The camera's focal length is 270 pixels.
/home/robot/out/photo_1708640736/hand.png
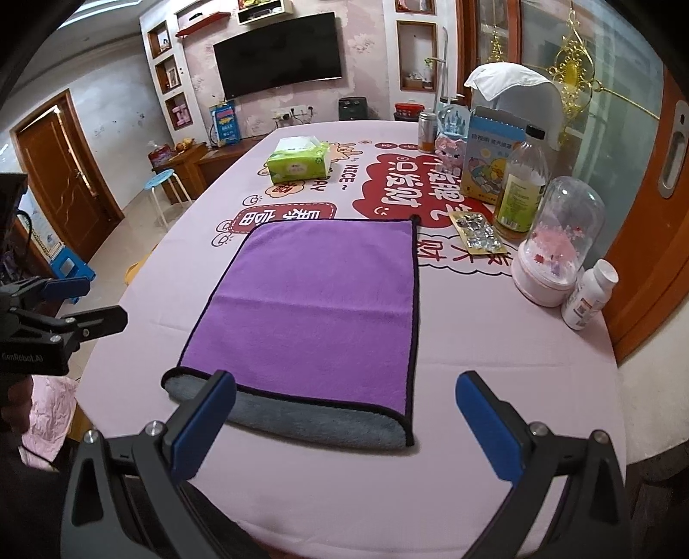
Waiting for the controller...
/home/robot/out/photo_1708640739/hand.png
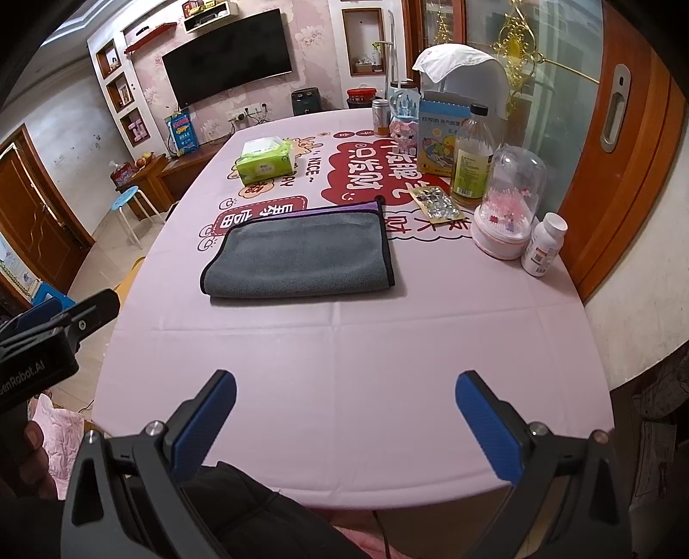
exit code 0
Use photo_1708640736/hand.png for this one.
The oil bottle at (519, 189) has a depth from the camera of 31.3 centimetres.
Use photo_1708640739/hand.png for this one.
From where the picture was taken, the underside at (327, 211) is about 47.1 centimetres away.
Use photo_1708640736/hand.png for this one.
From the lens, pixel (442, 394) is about 25.2 centimetres away.
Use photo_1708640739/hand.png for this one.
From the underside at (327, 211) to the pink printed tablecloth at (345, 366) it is 29.1 centimetres.
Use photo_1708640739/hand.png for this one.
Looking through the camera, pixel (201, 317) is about 37.6 centimetres away.
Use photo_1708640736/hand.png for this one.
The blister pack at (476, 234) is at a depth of 38.6 centimetres.
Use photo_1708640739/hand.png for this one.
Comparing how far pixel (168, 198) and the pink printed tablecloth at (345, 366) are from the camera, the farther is pixel (168, 198).
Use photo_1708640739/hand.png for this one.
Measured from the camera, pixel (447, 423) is 25.8 centimetres away.
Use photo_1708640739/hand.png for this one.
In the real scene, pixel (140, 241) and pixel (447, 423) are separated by 266.9 centimetres, point to point.
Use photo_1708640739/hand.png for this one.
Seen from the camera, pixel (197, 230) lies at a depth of 51.4 centimetres.
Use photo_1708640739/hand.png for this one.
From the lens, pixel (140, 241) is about 186.3 centimetres away.
